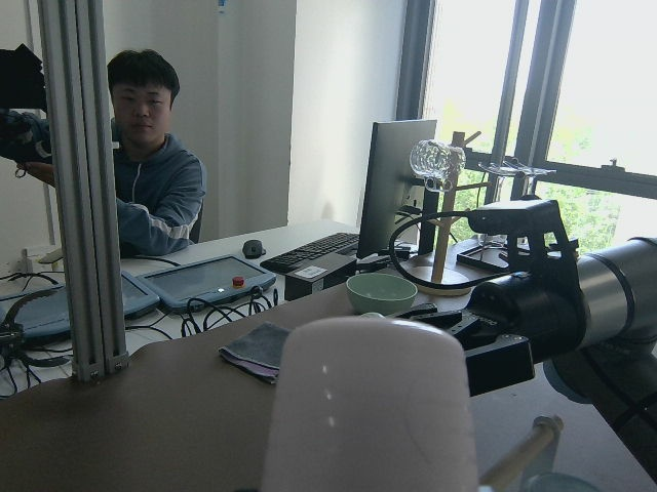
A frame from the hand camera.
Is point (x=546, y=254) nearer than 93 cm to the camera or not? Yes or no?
yes

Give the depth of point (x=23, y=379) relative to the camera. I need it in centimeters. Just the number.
81.3

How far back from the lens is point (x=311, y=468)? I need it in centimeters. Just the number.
11.3

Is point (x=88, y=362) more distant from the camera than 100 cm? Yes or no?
no

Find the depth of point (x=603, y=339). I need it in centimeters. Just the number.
38.0

